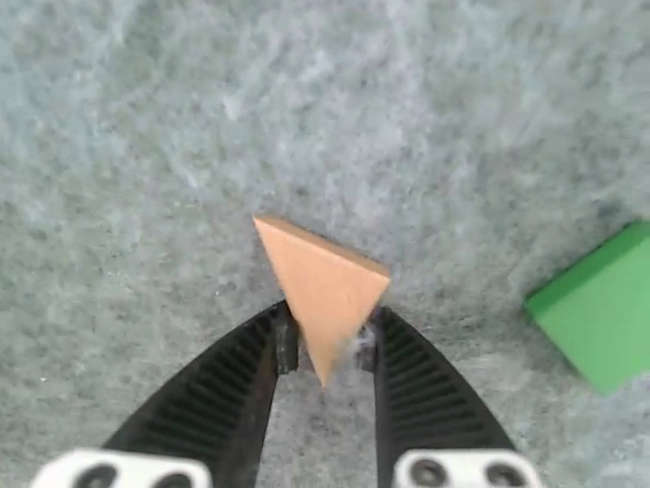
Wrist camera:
<question>Tell me how far into the scene the green square at (599, 305) sits, measured from the camera.</question>
<answer>0.115 metres</answer>
<question>Tell me how far into the scene the tan triangle at (323, 285) sits, measured from the camera.</question>
<answer>0.108 metres</answer>
<question>Tell me how far into the scene the surface at (88, 116) sits, measured from the camera.</question>
<answer>0.098 metres</answer>
<question>Tell me how far into the scene the surface at (595, 447) sits, measured from the camera.</question>
<answer>0.146 metres</answer>
<question>Tell me how far into the scene the surface at (170, 444) sits, measured from the camera.</question>
<answer>0.078 metres</answer>
<question>Tell me how far into the scene the surface at (544, 417) sits, measured from the camera.</question>
<answer>0.139 metres</answer>
<question>Work out how far the surface at (45, 414) is from the camera's viewpoint.</question>
<answer>0.134 metres</answer>
